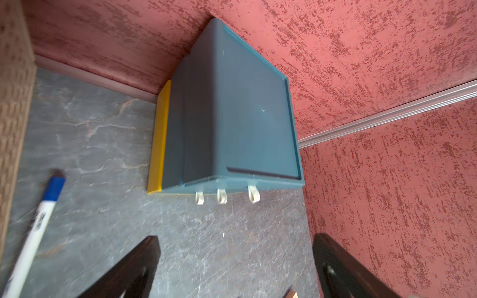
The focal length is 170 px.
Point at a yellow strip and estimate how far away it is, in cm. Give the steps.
Pixel: (156, 168)
Edges: (154, 192), (165, 84)
Size in pixels = √((165 - 154)² + (192 - 84)²) = 109 px
Actual size ≈ 19.8 cm
Depth = focal length · actual size / size in pixels = 170 · 19.8 / 109 = 30.9 cm
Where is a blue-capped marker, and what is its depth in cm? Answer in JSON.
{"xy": [53, 189], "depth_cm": 23.1}
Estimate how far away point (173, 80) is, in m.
0.31
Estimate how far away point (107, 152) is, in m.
0.29
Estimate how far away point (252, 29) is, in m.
0.27
